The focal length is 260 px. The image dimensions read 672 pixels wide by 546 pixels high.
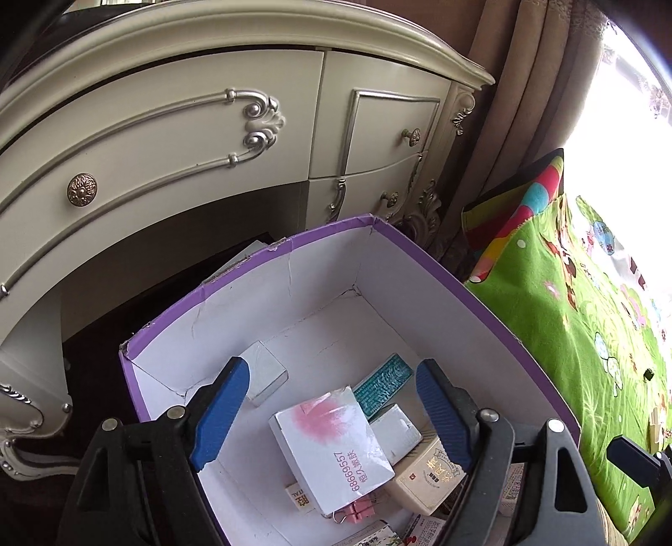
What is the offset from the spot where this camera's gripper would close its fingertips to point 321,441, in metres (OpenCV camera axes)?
(-0.007, 0.073, 0.031)

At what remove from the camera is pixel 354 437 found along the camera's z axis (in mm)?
169

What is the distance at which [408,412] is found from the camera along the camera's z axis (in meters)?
0.236

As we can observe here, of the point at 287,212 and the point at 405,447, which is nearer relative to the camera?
the point at 405,447

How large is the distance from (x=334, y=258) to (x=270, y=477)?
0.214m

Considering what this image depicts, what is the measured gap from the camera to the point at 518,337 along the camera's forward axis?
17.4cm

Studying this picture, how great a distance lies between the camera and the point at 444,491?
0.148 metres

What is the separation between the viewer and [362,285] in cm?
29.9

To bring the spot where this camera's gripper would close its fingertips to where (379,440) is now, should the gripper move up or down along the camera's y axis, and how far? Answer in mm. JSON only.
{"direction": "down", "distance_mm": 91}

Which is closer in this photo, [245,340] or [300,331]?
[245,340]

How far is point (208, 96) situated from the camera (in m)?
0.144

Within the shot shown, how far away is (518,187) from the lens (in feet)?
1.108

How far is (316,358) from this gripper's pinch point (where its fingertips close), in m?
0.134

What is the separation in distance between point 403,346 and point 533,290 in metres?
0.154

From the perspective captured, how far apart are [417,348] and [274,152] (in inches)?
10.00

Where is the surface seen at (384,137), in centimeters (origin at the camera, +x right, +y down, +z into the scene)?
(6.6, -18.7, 27.4)

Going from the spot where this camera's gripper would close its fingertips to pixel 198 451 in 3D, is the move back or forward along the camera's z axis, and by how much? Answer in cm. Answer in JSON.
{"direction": "back", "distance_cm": 7.3}

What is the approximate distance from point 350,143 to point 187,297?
225 millimetres

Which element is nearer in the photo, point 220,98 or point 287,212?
point 220,98

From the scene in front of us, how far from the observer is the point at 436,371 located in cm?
9.8

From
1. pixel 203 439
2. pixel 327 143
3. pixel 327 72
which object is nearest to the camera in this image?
pixel 203 439

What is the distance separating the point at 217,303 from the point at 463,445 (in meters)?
0.175

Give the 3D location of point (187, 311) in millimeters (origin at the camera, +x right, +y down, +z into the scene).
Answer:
(-99, 15, 160)

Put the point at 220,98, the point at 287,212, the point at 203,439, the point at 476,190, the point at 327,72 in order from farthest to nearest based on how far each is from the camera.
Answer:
1. the point at 476,190
2. the point at 287,212
3. the point at 327,72
4. the point at 220,98
5. the point at 203,439

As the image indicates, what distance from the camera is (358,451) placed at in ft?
0.536

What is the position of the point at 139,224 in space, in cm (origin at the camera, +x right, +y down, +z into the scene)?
(-17.8, -6.1, 18.7)

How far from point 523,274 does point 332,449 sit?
0.215 m
